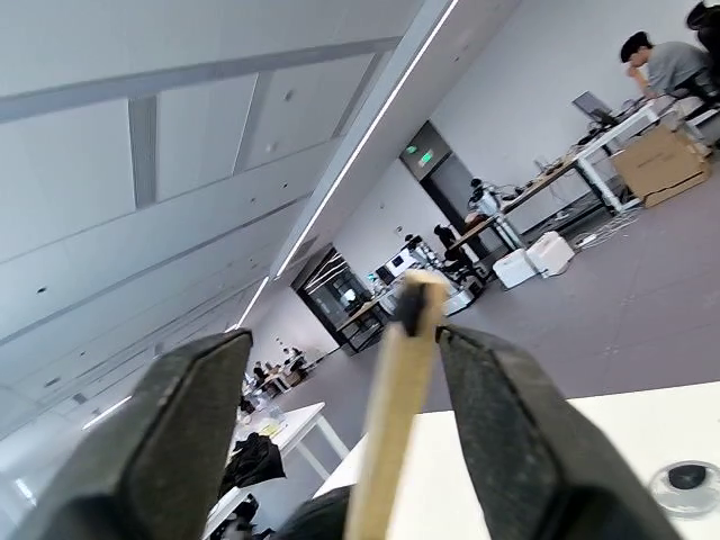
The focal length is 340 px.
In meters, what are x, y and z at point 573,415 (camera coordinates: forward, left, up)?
(0.062, -0.040, -0.022)

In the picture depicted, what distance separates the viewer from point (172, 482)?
0.06m

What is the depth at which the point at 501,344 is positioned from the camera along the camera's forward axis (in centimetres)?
7.6

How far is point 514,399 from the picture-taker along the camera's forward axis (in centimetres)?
6.3

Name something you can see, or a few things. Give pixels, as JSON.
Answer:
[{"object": "crossbar", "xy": [394, 383]}]

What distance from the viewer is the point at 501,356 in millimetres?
71

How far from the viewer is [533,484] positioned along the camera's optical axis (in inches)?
2.31

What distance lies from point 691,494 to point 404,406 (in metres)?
0.31

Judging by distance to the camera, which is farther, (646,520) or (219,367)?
(219,367)

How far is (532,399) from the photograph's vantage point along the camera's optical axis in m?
0.06

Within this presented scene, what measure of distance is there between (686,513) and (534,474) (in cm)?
31.7

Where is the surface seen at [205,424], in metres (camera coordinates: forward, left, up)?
(0.072, 0.032, -0.027)

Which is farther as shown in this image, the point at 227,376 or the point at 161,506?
the point at 227,376

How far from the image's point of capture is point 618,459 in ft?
0.19

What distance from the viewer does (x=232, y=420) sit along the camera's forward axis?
0.09 meters

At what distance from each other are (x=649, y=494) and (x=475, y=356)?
35 mm

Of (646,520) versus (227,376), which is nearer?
(646,520)

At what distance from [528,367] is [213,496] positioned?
0.240ft
